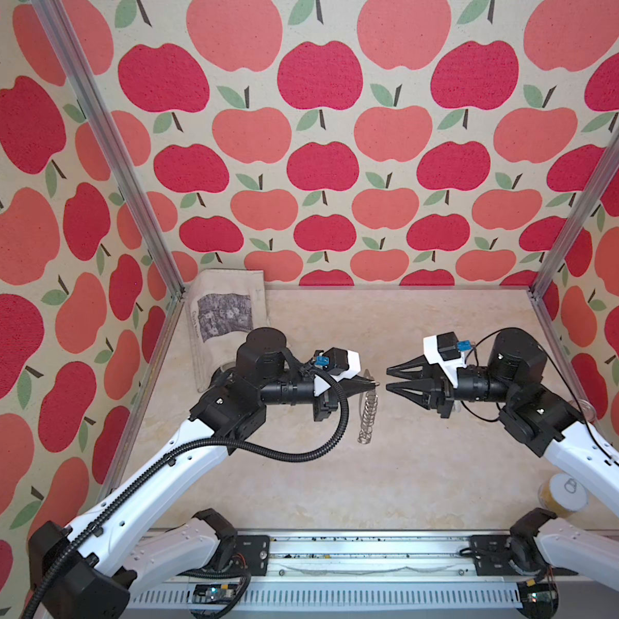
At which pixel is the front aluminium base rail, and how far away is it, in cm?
(279, 575), 73.4 cm
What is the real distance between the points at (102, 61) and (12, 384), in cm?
67.6
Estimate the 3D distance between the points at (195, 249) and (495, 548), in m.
1.11
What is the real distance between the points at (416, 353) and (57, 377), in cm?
84.8
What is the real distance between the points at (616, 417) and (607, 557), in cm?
51.0
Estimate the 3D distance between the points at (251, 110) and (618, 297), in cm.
98.4
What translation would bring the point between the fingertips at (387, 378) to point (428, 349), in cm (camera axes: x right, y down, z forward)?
4.8, -5.5, -8.8
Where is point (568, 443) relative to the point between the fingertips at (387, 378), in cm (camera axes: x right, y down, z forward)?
22.0, 6.5, -13.4
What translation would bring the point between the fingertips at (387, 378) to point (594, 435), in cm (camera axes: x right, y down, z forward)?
25.8, 5.6, -12.8
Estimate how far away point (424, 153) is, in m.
0.96
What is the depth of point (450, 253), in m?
1.18
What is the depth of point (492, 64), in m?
0.82
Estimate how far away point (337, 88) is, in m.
0.85
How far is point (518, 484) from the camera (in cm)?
84.3
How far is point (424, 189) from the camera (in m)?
1.03
